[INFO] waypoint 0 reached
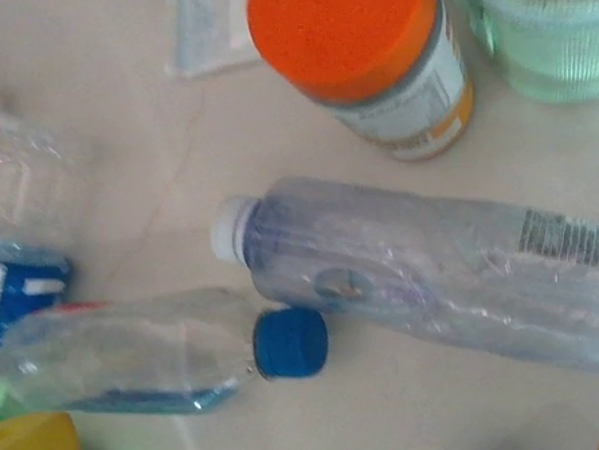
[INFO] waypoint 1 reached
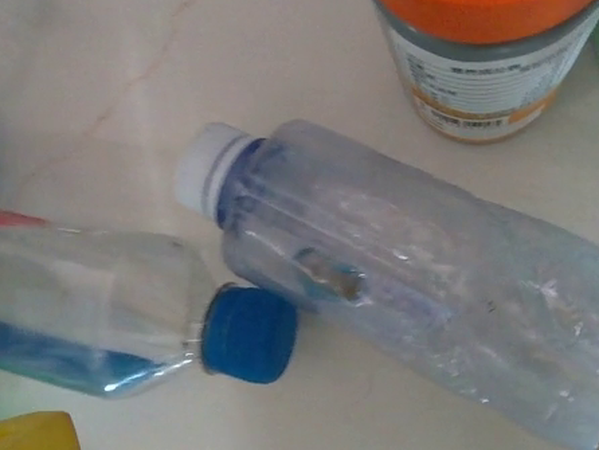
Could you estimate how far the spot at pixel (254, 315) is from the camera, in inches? 6.5
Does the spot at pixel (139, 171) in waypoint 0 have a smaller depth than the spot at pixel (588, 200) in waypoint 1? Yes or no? no
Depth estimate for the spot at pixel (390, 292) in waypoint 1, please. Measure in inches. 5.5
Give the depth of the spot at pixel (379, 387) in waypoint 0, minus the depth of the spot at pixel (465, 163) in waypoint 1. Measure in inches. 2.1
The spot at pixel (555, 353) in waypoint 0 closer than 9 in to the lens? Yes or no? yes
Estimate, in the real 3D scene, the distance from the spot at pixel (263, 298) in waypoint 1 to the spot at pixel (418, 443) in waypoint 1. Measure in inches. 3.1
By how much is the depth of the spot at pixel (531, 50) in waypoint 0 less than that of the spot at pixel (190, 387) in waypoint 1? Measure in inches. 1.6
